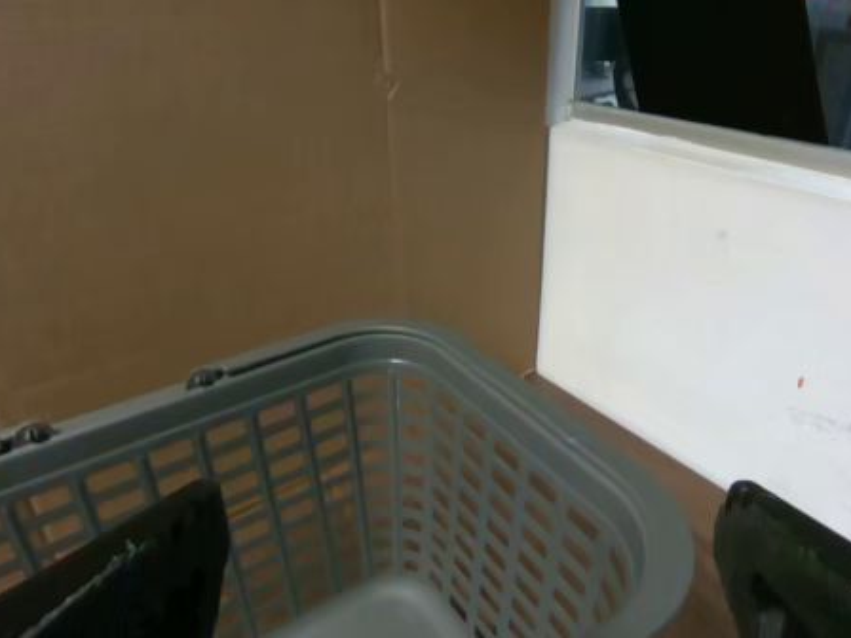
Question: To center the gripper on the grey basket at <397, 464>, go left or right?
Answer: left

Question: What is the remaining forward travel for the fingers to reach the grey basket at <397, 464>?
Answer: ~31.4 cm

